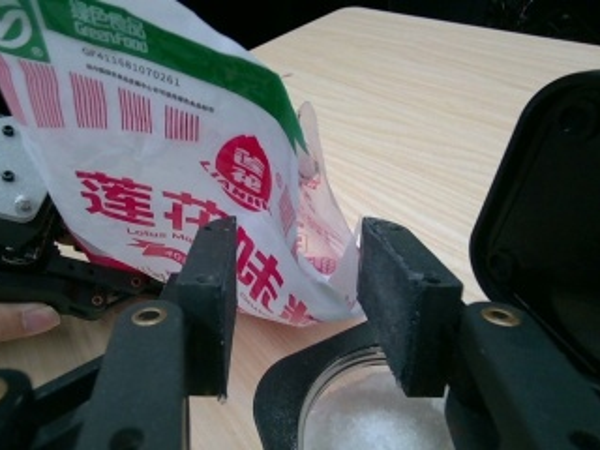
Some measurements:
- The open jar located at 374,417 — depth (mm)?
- about 128 millimetres
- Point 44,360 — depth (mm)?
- about 244 millimetres
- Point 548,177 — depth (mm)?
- about 111 millimetres
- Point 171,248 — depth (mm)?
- about 156 millimetres
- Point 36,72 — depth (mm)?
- about 104 millimetres
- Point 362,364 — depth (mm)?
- about 140 millimetres
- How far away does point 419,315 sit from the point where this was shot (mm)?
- about 76 millimetres
